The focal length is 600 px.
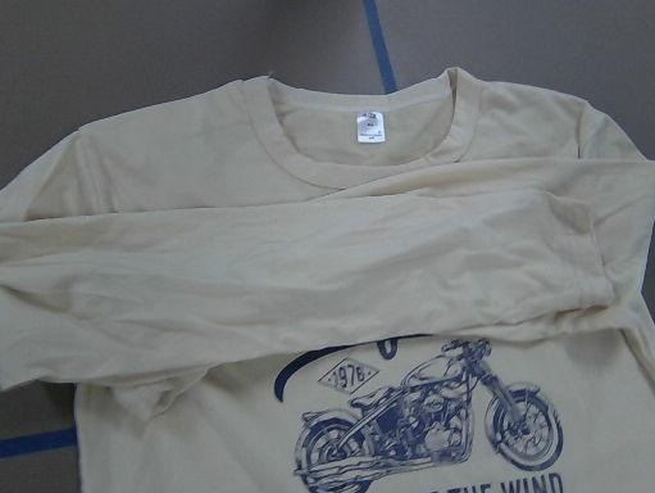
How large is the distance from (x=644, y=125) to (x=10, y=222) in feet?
1.556

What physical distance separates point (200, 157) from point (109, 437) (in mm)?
190

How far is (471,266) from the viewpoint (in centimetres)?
41.1

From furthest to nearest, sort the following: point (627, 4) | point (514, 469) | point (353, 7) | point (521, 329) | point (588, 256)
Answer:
point (627, 4) → point (353, 7) → point (588, 256) → point (521, 329) → point (514, 469)

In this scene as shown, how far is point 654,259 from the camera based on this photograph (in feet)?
1.420

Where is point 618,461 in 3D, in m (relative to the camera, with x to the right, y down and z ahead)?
(0.187, 0.138, 0.374)

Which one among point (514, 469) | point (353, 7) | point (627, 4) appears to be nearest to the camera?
point (514, 469)

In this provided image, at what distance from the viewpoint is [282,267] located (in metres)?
0.397

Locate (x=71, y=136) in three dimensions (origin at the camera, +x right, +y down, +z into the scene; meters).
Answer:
(-0.168, -0.072, 0.399)

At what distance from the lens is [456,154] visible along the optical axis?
17.63 inches

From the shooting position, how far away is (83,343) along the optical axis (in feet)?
1.197

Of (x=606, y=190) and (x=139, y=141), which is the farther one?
(x=606, y=190)

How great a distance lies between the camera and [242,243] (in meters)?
0.400

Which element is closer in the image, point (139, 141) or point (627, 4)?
point (139, 141)

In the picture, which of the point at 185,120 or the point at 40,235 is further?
the point at 185,120

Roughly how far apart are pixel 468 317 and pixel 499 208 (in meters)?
0.090

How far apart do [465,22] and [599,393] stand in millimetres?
309

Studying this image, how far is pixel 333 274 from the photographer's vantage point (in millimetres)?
399

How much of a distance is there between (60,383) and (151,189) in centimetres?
13.5

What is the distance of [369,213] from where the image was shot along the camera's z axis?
0.419m

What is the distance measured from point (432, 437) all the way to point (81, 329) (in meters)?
0.226

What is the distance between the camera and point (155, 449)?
347 millimetres

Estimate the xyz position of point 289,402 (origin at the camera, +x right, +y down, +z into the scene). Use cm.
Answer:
(-2.4, 9.6, 36.6)
